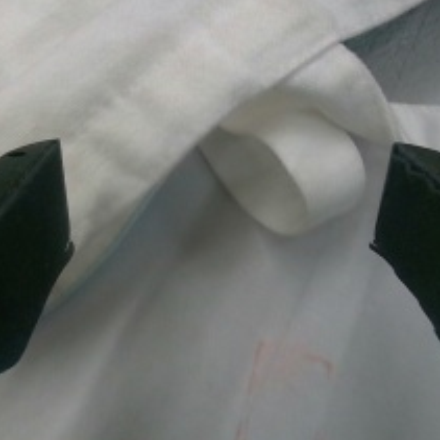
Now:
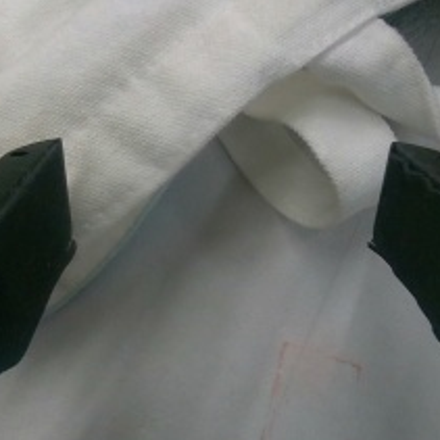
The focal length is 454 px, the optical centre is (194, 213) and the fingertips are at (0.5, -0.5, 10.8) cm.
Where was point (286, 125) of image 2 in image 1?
[259, 140]
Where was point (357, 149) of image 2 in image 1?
[324, 162]
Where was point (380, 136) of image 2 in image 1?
[345, 150]
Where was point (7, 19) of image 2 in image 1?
[4, 43]
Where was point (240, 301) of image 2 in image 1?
[220, 304]
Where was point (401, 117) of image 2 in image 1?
[364, 133]
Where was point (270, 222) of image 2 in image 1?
[247, 230]
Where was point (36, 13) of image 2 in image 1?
[30, 36]
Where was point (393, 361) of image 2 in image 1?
[362, 360]
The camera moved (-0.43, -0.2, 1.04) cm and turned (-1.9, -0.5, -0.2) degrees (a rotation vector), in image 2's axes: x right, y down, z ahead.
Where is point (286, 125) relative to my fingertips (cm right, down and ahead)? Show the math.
Match in image 1: (259, 140)
Lens distortion: small
With the camera's turn undone = (259, 140) rotated by (1.9, 0.5, 0.2) degrees = (264, 125)
Shift in x = 264 - 286 = -22 px
Pixels from centre = 264 - 194 = 70 px
Depth = (focal length × move right - pixels from centre × move ahead) / shift = (454 × (-0.43) - 70 × 1.04) / (-22) = (-195.22 - 72.8) / (-22) = -268.02 / (-22) = 12.2 cm
Right of the camera = (x - centre x) × depth / focal length = (286 - 194) × 12.2 / 454 = 2.5 cm
Down from the camera = (y - centre y) × depth / focal length = (125 - 213) × 12.2 / 454 = -2.4 cm
From the fingertips = (right, down, depth) - fingertips = (2.5, -2.4, 12.2) - (0.5, -0.5, 10.8) = (2.0, -1.9, 1.4) cm
Would the fingertips close on that exact spot? no
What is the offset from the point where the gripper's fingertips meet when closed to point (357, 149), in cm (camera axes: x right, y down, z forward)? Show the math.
Match in image 1: (324, 162)
Lens distortion: small
With the camera's turn undone = (324, 162) rotated by (1.9, 0.5, 0.2) degrees = (329, 147)
Shift in x = 329 - 357 = -28 px
Pixels from centre = 329 - 194 = 135 px
Depth = (focal length × move right - pixels from centre × move ahead) / shift = (454 × (-0.43) - 135 × 1.04) / (-28) = (-195.22 - 140.4) / (-28) = -335.62 / (-28) = 12.0 cm
Right of the camera = (x - centre x) × depth / focal length = (357 - 194) × 12.0 / 454 = 4.3 cm
Down from the camera = (y - centre y) × depth / focal length = (149 - 213) × 12.0 / 454 = -1.7 cm
From the fingertips = (right, down, depth) - fingertips = (4.3, -1.7, 12.0) - (0.5, -0.5, 10.8) = (3.8, -1.2, 1.2) cm
Would the fingertips close on that exact spot? no
